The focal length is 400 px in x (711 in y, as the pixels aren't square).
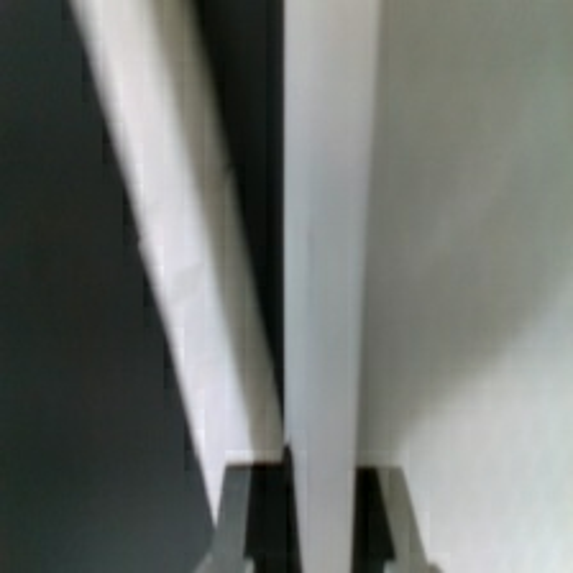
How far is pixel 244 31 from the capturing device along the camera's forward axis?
5.65 inches

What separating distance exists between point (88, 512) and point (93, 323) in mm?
59

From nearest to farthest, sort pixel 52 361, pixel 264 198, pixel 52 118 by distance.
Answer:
pixel 264 198 < pixel 52 118 < pixel 52 361

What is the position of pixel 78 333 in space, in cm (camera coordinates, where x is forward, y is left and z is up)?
(18.5, 9.7, -1.3)

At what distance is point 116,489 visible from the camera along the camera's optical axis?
19.5 cm

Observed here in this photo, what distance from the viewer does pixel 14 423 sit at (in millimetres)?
205

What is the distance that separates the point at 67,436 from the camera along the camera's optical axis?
0.647 ft

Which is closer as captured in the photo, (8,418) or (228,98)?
(228,98)

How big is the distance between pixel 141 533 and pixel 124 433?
0.030 m

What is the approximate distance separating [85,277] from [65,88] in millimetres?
45

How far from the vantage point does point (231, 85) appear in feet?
0.484

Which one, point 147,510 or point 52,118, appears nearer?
point 52,118

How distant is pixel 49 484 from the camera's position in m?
0.206

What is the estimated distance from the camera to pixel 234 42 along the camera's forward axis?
14.5 cm

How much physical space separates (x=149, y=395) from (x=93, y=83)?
0.077 meters

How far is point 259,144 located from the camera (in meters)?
0.147

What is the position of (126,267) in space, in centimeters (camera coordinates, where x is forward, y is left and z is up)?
(17.2, 7.0, 0.4)

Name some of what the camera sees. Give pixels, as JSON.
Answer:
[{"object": "panel", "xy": [323, 231]}]
